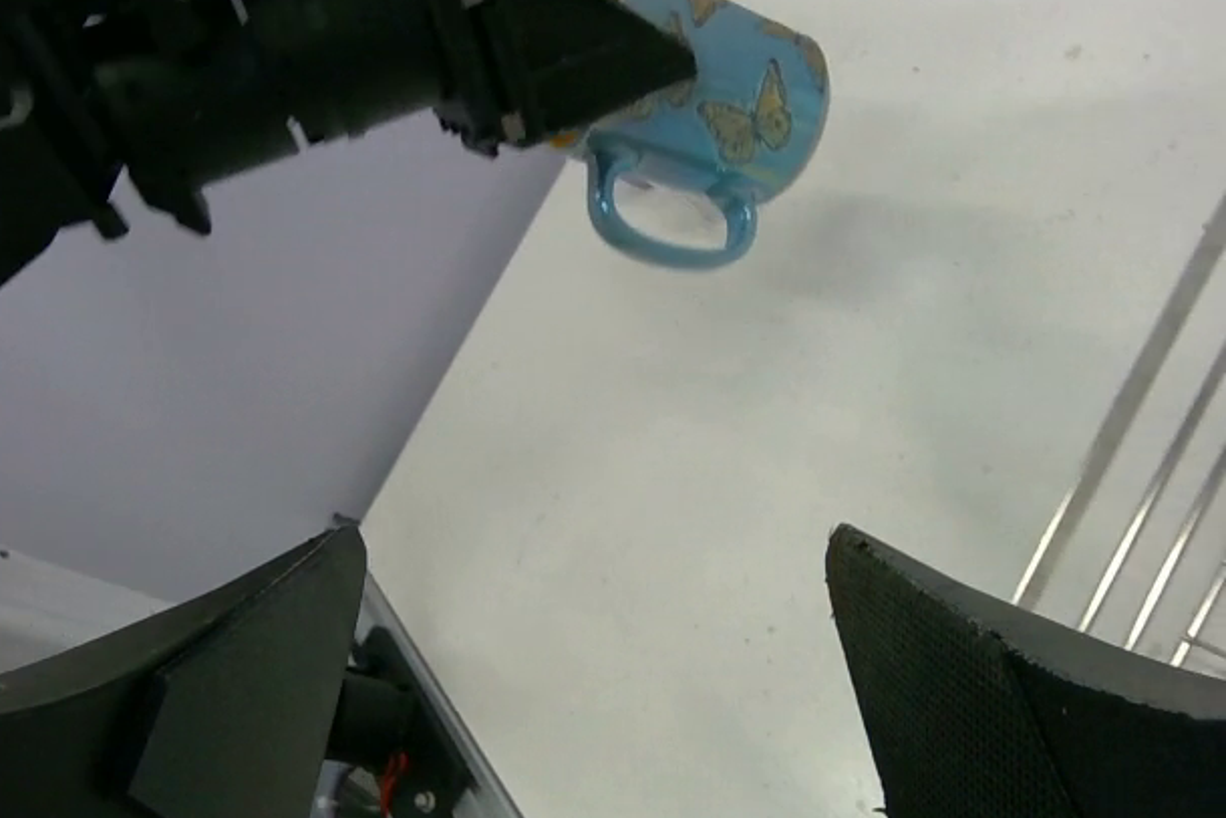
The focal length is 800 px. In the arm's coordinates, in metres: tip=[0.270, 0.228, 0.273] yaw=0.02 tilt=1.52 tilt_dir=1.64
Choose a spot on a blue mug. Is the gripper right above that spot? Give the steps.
Blue mug: at (727, 138)
Spot straight below the gripper: (1069, 762)
Gap right in the picture ≈ -0.009 m
Gap up in the picture ≈ 0.231 m
Picture right, in the arm's axes = (cos(yaw), sin(yaw)) = (cos(0.02), sin(0.02)) = (1.000, 0.020)
Picture up, in the arm's axes = (-sin(yaw), cos(yaw)) = (-0.020, 1.000)
Move = gap right × picture right + gap up × picture up = -0.009 × (1.000, 0.020) + 0.231 × (-0.020, 1.000) = (-0.014, 0.231) m
Target = tip + move = (0.270, 0.228) + (-0.014, 0.231) = (0.256, 0.459) m
Distance to move = √((-0.014)² + 0.231²) = 0.231 m
Lined up (within 0.02 m)? 0.231 ≥ 0.02, so no
